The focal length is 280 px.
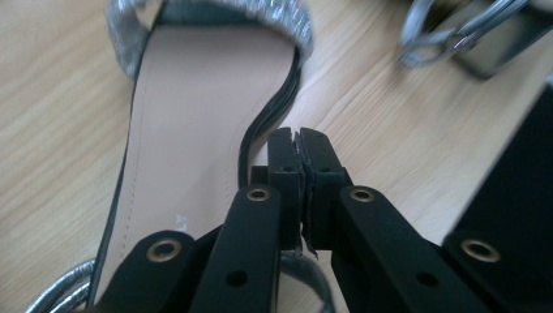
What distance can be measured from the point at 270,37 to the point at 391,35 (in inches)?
3.34

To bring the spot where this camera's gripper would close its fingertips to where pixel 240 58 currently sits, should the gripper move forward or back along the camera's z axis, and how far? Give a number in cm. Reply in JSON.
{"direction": "forward", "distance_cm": 4.4}

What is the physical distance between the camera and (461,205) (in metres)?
0.15

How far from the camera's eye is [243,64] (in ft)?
0.49

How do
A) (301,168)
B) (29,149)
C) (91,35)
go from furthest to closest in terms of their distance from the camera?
(91,35) → (29,149) → (301,168)

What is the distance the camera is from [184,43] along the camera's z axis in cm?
15.1

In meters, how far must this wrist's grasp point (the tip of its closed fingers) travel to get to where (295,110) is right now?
0.06

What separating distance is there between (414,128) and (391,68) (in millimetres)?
41

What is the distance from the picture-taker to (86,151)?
142 mm

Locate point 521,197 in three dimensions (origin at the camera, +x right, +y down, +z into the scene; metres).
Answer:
(0.136, 0.023, 0.156)

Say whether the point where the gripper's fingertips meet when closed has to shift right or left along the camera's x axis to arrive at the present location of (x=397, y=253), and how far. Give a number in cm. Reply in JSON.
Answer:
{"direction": "right", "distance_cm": 1.9}

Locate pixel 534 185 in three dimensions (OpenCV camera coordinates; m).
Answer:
(0.146, 0.017, 0.159)

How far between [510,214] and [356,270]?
0.14 m

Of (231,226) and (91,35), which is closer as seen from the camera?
(231,226)

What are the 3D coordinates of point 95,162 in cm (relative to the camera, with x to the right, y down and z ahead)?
(-9.0, 0.3, 14.0)

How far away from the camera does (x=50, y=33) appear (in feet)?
0.53

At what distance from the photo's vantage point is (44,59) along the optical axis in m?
0.15

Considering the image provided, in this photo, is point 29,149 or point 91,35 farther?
point 91,35

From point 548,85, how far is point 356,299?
0.21 meters

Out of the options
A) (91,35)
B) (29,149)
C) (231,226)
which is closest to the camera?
(231,226)

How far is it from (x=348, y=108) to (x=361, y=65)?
0.106 feet

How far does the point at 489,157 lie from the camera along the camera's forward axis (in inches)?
6.41

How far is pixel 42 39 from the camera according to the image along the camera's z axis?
6.26 inches

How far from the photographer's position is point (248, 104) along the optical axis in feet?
0.47

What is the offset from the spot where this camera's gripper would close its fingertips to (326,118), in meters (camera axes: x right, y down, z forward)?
(0.024, -0.017, 0.053)

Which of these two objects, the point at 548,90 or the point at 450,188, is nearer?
the point at 450,188

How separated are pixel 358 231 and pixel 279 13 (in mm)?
109
